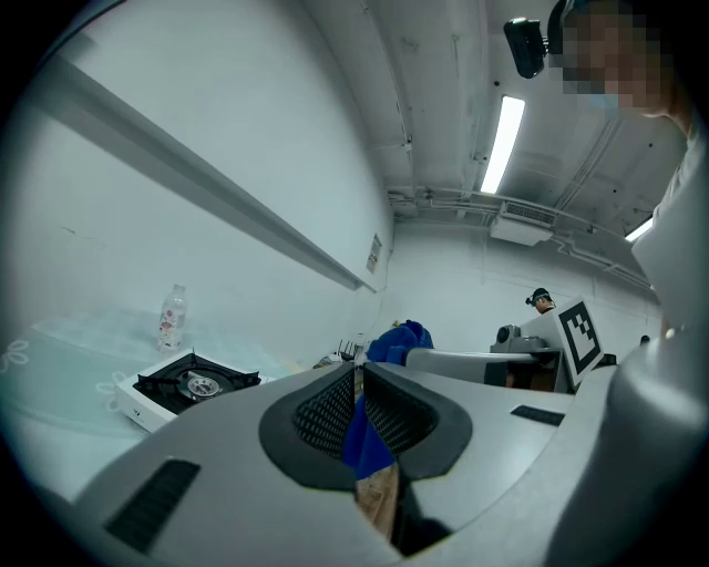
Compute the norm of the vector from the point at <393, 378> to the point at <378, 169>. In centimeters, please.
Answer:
Roughly 260.1 cm in a straight line.
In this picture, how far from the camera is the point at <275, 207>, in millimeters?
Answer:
Maybe 887 mm.
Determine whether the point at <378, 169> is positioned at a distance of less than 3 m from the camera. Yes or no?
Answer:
yes
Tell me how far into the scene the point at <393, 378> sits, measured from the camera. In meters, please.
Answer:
Approximately 0.082 m.
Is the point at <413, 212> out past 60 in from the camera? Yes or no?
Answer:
yes
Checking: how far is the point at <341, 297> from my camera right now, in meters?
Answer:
That's 2.169 m.
